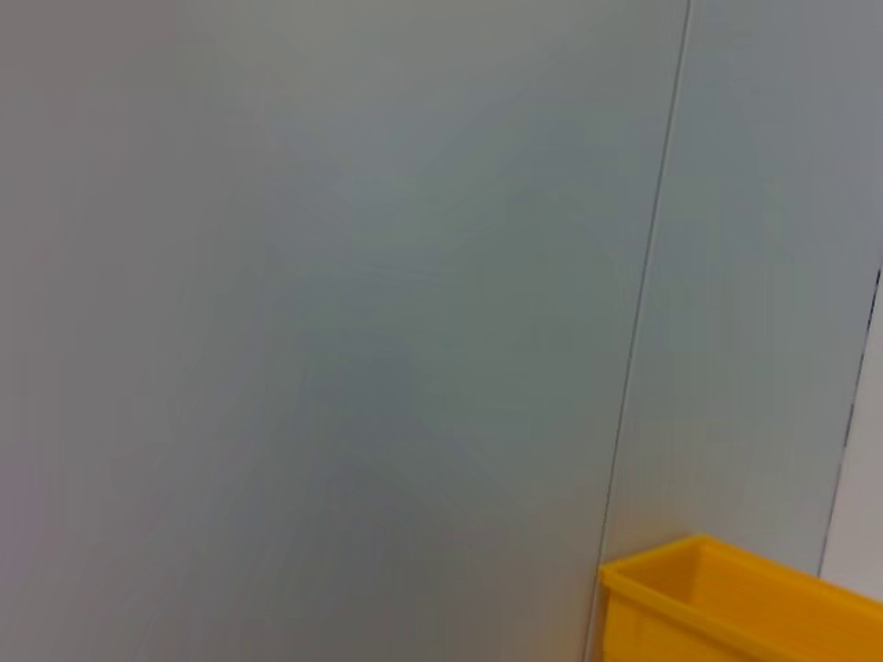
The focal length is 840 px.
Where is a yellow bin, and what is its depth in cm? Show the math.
Location: (780, 610)
Edges: (609, 598), (867, 598)
Size in pixels = 867 - 609 = 258 px
True size ≈ 18.2 cm
Distance from the camera = focal length * true size / size in pixels = 840 * 18.2 / 258 = 59.3 cm
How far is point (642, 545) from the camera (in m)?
0.623
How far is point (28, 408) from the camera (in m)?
0.315
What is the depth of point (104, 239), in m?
0.320
